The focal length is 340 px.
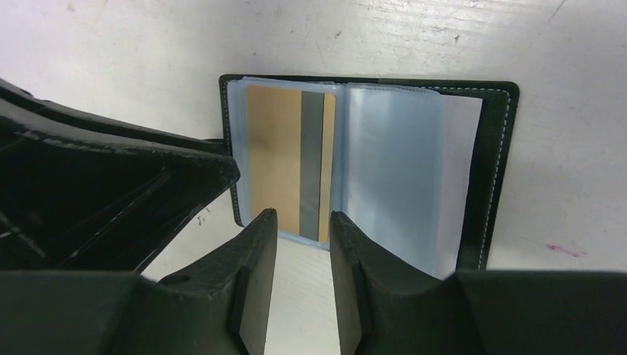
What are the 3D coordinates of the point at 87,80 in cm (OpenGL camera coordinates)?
(-19.0, 8.2, -27.6)

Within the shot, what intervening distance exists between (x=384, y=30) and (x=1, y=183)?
15.2cm

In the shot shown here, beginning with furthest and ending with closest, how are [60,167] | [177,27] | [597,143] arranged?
[177,27]
[597,143]
[60,167]

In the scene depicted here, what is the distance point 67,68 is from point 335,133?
0.262 metres

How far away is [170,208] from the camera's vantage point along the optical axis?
14.3 cm

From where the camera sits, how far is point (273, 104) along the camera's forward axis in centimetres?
18.1

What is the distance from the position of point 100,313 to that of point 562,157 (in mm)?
162

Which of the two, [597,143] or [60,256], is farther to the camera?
[597,143]

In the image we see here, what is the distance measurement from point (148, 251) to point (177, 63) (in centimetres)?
13.8

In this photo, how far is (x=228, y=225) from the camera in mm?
251

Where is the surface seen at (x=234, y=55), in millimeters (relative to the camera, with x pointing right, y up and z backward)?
(-47, 72, -197)

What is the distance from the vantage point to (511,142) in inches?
5.65

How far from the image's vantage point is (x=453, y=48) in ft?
0.466

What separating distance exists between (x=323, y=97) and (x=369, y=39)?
0.034 metres

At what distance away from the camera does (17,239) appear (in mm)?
96

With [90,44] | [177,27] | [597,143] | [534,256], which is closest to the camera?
[597,143]

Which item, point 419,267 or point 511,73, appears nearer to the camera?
point 511,73

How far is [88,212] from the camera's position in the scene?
0.392ft

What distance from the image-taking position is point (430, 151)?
0.154 meters

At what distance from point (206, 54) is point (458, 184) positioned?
0.534ft

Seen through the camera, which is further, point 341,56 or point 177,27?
point 177,27

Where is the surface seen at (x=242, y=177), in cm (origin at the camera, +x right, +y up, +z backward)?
(-4.4, 0.0, -21.1)

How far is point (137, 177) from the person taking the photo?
0.421 feet
